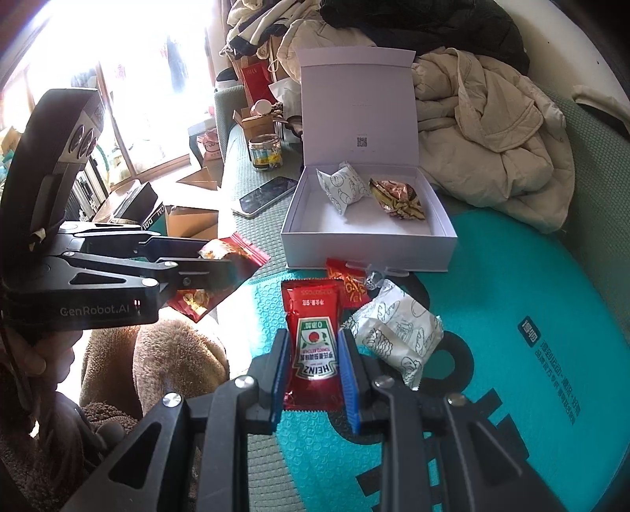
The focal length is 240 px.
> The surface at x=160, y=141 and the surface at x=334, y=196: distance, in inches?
about 98.2 in
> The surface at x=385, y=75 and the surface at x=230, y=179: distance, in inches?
about 17.3 in
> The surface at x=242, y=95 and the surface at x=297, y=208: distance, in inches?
about 40.1 in
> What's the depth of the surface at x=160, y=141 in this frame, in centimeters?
about 185.5 cm
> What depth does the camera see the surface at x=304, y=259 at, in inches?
about 12.4 in
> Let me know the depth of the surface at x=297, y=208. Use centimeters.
about 37.2 cm
